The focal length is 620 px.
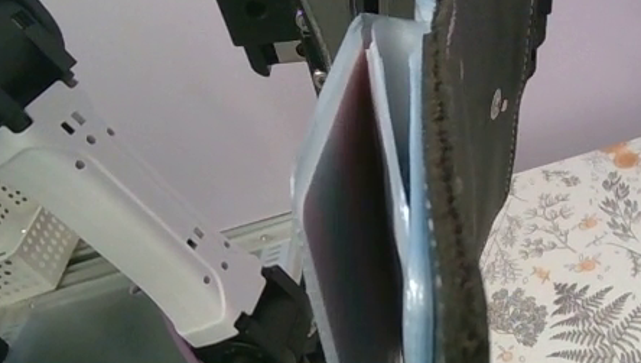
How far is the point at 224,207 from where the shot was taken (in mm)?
835

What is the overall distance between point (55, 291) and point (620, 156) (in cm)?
75.9

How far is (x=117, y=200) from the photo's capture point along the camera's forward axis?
0.412 m

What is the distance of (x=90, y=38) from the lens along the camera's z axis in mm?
716

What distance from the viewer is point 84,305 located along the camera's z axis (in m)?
0.858

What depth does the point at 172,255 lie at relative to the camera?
16.95 inches

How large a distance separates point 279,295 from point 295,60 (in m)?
0.298

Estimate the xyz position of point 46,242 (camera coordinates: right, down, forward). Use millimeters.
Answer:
(-373, 85, 938)

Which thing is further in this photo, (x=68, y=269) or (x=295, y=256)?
(x=68, y=269)

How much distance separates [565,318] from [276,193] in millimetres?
413

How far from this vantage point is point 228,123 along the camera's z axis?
2.495ft

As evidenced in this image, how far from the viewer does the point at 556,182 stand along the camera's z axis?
25.93 inches

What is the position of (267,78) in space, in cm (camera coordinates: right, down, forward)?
(-5.6, -11.5, 72.1)

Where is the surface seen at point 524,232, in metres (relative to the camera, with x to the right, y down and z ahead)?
(0.213, 0.053, 0.621)

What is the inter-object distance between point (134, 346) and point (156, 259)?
14.01 inches

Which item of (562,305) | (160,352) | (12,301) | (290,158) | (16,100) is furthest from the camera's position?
(12,301)

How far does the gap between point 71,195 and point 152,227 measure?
0.050 meters

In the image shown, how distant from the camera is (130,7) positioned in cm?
69.1

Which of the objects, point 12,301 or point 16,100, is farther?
point 12,301

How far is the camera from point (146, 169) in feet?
1.436

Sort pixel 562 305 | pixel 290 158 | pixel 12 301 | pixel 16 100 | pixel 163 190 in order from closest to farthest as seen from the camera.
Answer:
1. pixel 16 100
2. pixel 163 190
3. pixel 562 305
4. pixel 290 158
5. pixel 12 301

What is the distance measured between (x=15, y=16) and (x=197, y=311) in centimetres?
21.2

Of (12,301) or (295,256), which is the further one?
(12,301)
